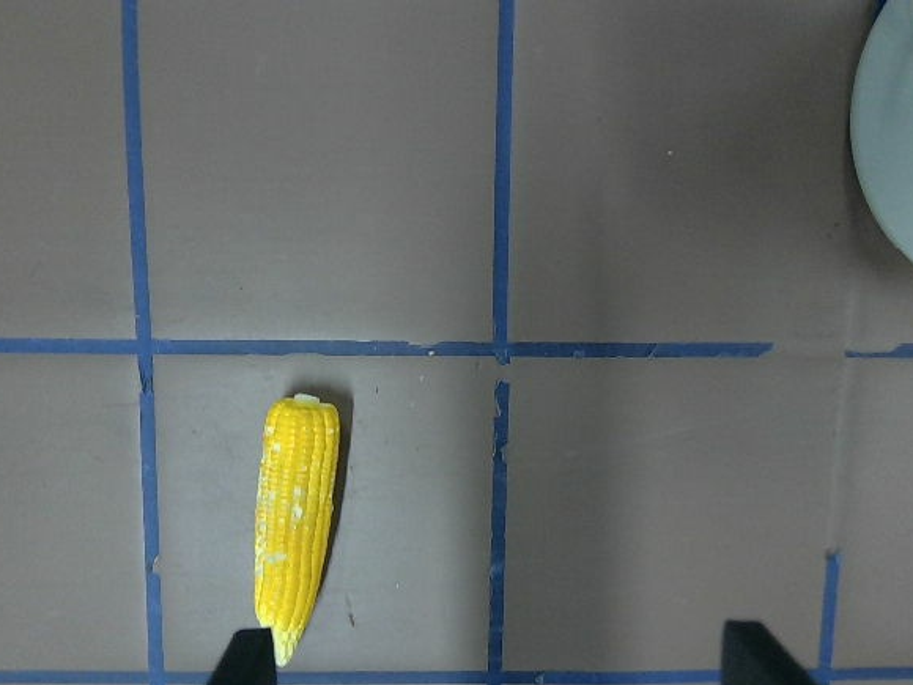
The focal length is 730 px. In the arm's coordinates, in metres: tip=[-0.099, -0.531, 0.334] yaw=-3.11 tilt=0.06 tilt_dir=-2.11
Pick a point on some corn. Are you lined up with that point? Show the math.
Corn: pixel (303, 425)
Going straight down, the gripper lands at: (441, 434)
Offset right in the picture ~ -0.088 m
Offset up in the picture ~ 0.014 m
Picture right, in the arm's axes = (cos(yaw), sin(yaw)) = (cos(-3.11), sin(-3.11)) = (-1.000, -0.032)
Picture up, in the arm's axes = (-sin(yaw), cos(yaw)) = (0.032, -1.000)
Move = offset right * picture right + offset up * picture up = -0.088 * (-1.000, -0.032) + 0.014 * (0.032, -1.000) = (0.088, -0.011) m
New position = tip + move = (-0.099, -0.531) + (0.088, -0.011) = (-0.011, -0.542) m
Length of the move = sqrt(0.088**2 + (-0.011)**2) = 0.089 m
Lined up (within 0.02 m)? 0.089 >= 0.02, so no
